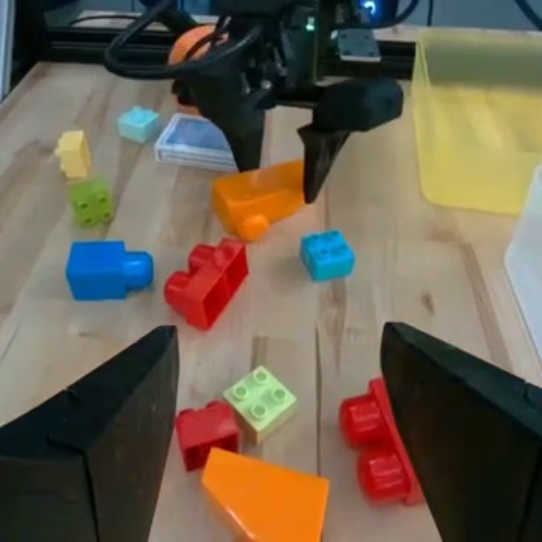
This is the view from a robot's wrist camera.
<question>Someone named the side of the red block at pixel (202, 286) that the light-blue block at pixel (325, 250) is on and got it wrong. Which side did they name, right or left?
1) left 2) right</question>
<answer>1</answer>
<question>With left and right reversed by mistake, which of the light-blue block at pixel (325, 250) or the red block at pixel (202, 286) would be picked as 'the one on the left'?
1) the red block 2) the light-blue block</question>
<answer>2</answer>
